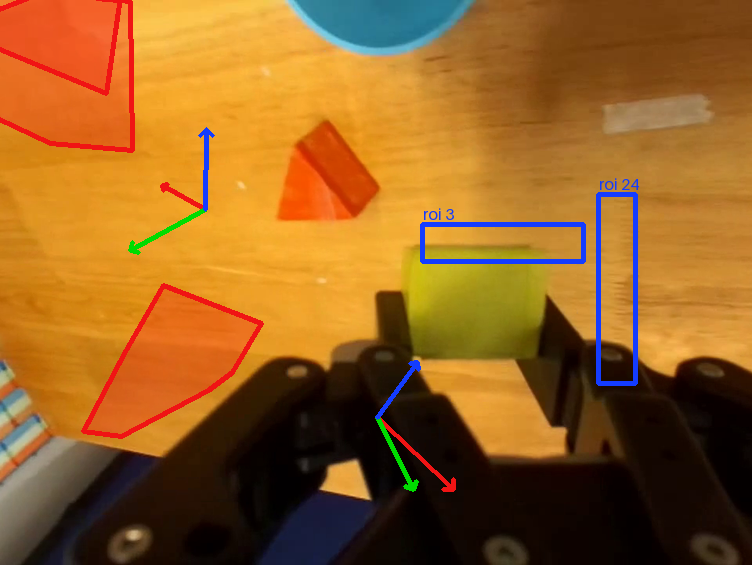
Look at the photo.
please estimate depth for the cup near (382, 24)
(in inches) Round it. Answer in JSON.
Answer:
{"value_in": 9}
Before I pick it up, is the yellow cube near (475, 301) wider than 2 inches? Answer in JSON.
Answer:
{"value": false}
